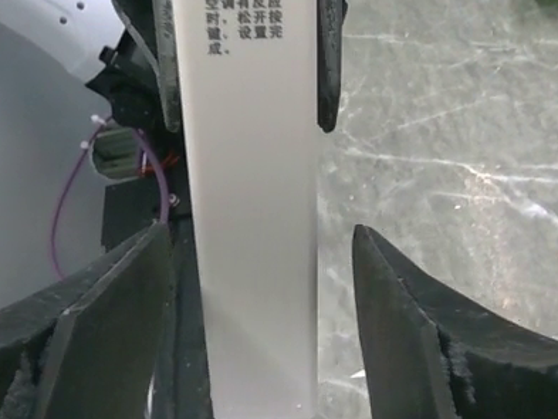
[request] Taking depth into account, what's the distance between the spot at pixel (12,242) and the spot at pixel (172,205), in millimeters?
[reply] about 186 millimeters
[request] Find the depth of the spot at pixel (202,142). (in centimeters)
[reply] about 12.2 centimeters
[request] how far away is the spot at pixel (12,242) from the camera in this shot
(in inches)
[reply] about 22.8 inches
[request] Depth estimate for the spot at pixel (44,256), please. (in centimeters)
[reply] about 55.8 centimeters
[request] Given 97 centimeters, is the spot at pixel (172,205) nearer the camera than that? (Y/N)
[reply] Y
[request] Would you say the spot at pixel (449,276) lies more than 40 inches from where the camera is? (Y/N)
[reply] N
